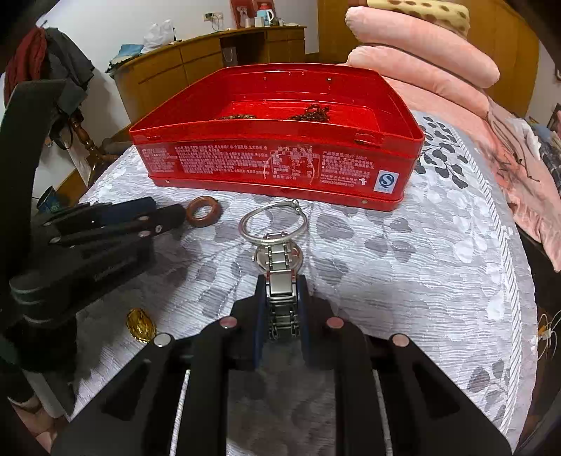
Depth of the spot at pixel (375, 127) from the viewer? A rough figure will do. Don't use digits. twenty-five centimetres
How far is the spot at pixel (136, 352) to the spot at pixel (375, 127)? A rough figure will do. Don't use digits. thirty-four centimetres
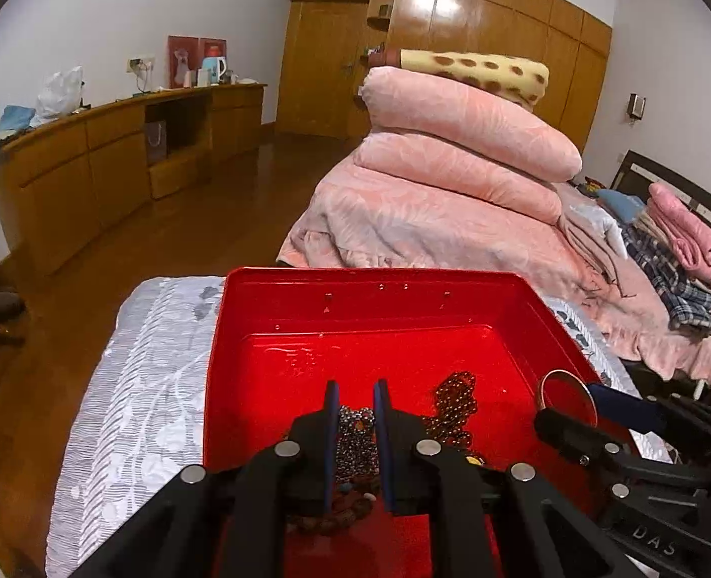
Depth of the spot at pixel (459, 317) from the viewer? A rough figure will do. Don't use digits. twenty-eight centimetres
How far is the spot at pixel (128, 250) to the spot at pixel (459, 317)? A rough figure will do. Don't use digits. one hundred thirty-nine centimetres
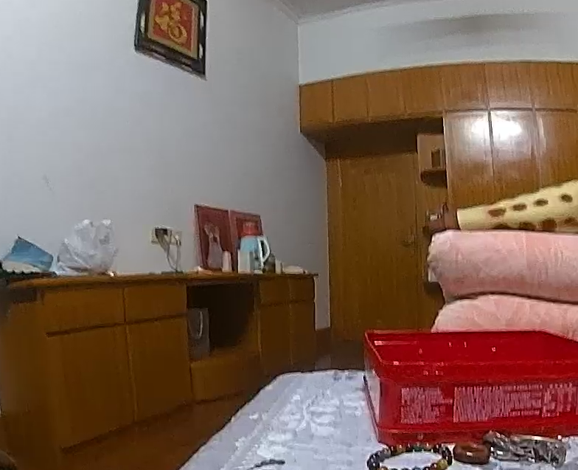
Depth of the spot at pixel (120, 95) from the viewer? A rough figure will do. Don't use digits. two hundred thirty-four centimetres
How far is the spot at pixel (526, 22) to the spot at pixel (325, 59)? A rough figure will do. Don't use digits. one hundred ninety-one centimetres
